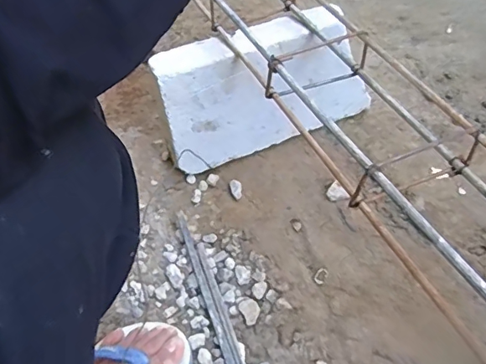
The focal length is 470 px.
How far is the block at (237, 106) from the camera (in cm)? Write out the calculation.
Edges: (173, 154), (365, 85)
Actual span ≈ 33.6 cm
Apparent span = √((365 − 173)² + (154 − 85)²) = 204 px
Depth = focal length × actual span / apparent span = 470 × 33.6 / 204 = 77.4 cm
